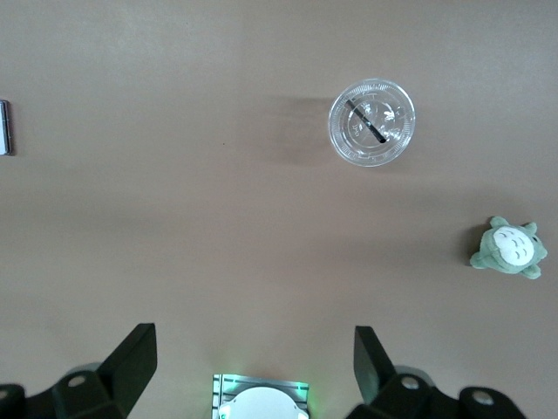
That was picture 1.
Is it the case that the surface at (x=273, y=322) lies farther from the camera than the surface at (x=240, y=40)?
yes

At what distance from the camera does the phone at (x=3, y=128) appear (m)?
0.530 meters

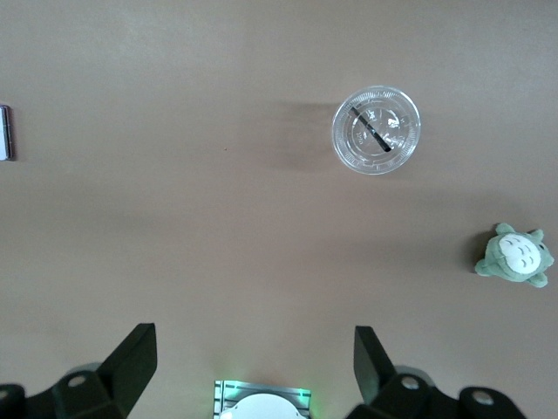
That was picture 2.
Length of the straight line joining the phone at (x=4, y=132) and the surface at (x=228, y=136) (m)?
0.354 meters

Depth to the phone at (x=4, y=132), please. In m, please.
0.527 meters

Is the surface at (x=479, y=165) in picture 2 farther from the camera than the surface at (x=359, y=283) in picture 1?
no

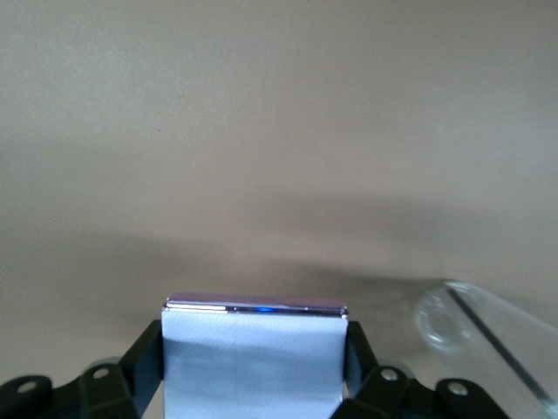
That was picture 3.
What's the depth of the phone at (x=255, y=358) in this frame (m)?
0.137 meters

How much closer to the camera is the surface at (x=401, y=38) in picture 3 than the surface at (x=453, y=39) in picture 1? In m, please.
0.236 meters

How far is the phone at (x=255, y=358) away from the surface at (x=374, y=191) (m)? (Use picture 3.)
0.169 meters

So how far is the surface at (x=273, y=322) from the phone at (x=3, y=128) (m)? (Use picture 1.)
0.556 meters

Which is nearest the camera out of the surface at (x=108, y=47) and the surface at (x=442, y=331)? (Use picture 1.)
the surface at (x=108, y=47)

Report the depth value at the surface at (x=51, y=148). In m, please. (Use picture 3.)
0.249 meters

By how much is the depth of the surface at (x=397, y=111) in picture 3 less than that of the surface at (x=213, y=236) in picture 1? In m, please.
0.336 meters

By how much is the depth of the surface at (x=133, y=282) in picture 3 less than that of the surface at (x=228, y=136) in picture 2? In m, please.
0.253 meters

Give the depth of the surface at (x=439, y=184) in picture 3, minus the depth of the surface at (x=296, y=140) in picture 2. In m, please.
-0.259 meters

